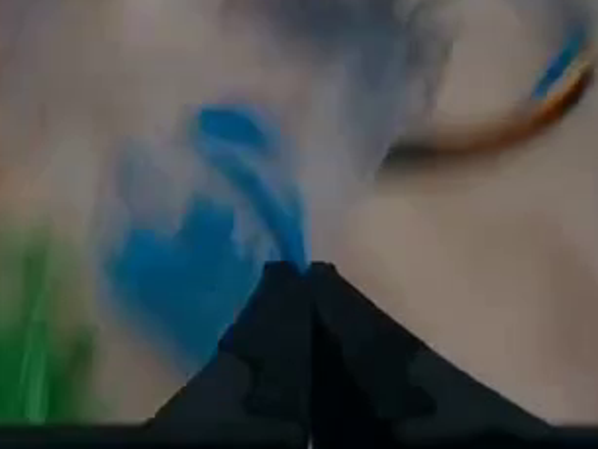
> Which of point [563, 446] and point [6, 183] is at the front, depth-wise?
point [563, 446]
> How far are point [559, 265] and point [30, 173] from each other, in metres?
Straight line: 0.269 metres.
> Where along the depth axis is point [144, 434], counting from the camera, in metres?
It's about 0.036 metres away.
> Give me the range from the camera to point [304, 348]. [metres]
Point [304, 348] sits about 0.077 metres away.
